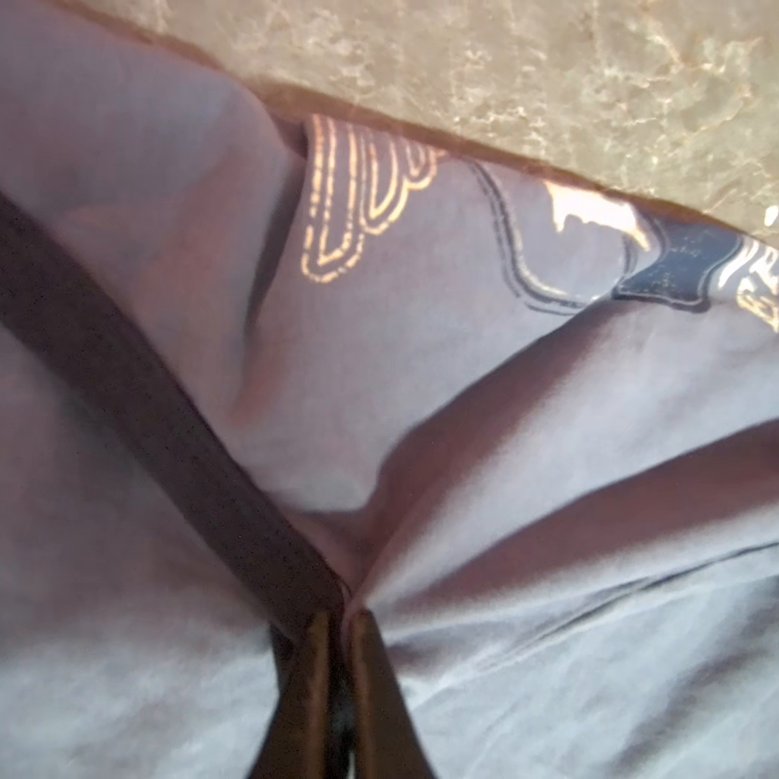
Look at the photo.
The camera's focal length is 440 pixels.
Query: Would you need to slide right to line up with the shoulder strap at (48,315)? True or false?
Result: false
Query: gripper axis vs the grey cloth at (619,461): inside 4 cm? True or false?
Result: false
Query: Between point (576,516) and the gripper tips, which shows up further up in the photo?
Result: point (576,516)
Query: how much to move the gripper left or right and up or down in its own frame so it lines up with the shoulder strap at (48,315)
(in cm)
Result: 6.1 cm to the left, 5.9 cm up
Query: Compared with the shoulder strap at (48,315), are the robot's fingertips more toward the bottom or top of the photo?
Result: bottom
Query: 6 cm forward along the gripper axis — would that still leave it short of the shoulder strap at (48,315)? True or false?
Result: false
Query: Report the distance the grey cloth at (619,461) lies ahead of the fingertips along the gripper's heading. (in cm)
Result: about 4.5 cm
